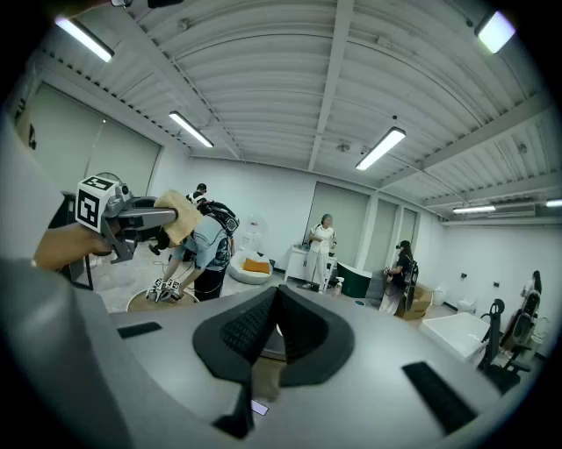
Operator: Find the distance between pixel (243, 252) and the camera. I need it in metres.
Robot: 2.896 m.
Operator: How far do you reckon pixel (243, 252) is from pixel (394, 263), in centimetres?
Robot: 417.2 cm.
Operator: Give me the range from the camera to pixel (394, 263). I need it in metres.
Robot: 3.083 m.
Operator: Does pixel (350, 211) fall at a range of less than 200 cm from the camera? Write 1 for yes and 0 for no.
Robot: 0
